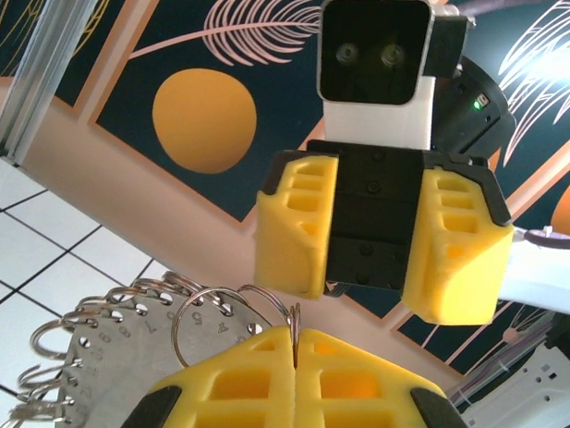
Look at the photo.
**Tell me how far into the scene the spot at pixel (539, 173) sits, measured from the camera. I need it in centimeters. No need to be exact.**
62 cm

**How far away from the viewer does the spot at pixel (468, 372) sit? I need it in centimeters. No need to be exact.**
79 cm

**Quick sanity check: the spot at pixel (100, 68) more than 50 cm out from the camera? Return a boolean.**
True

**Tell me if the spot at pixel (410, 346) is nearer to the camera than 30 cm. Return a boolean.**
False

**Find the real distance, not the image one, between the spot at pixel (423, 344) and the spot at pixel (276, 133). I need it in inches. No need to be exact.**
21 in

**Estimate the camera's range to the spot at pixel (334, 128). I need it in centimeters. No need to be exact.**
18 cm

